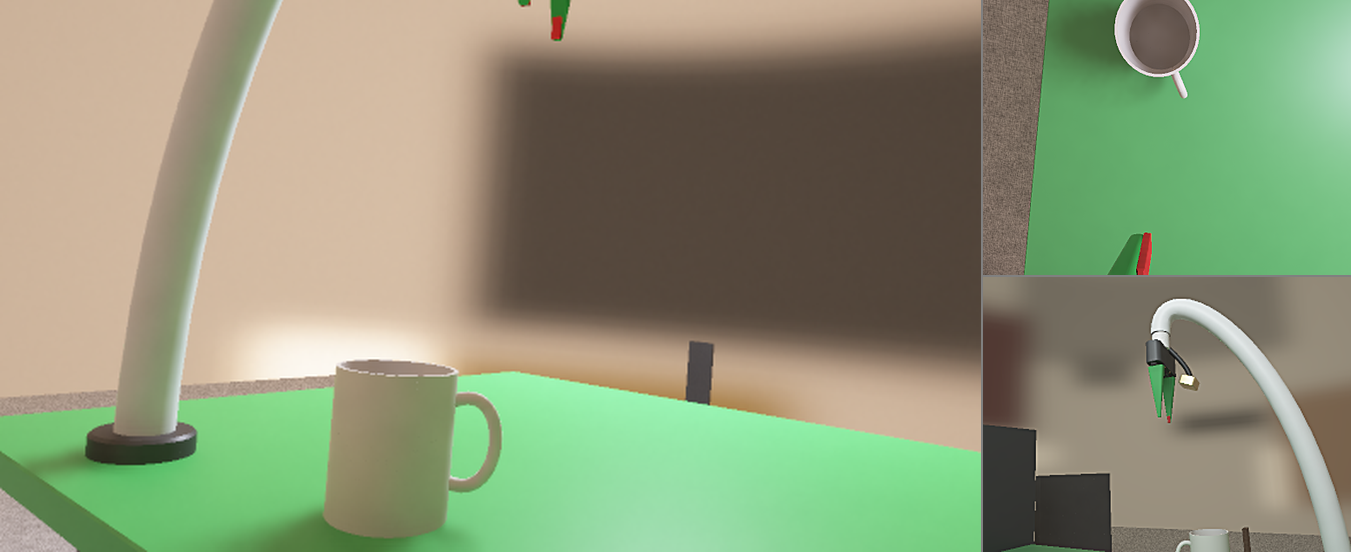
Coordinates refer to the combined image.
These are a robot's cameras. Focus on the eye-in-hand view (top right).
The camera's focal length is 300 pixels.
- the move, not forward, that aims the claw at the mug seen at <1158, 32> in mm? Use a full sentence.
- Depth aside, aligning with the mug seen at <1158, 32> needs a move of 55 mm left and 87 mm up.
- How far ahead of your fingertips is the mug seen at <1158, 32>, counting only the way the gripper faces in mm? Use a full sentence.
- The remaining forward travel before the fingers are even with the mug seen at <1158, 32> is 373 mm.
